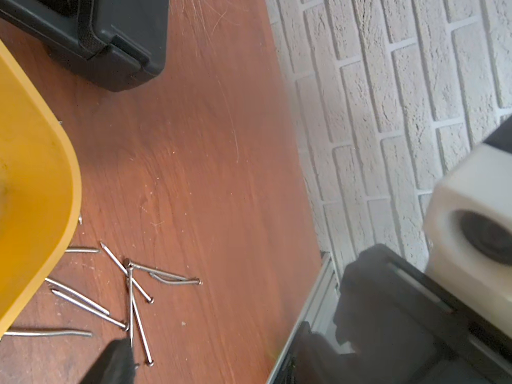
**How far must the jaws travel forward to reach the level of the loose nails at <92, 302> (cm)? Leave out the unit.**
12.3

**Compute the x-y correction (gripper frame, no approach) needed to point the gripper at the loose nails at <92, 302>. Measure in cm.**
left by 9.5 and down by 12.5

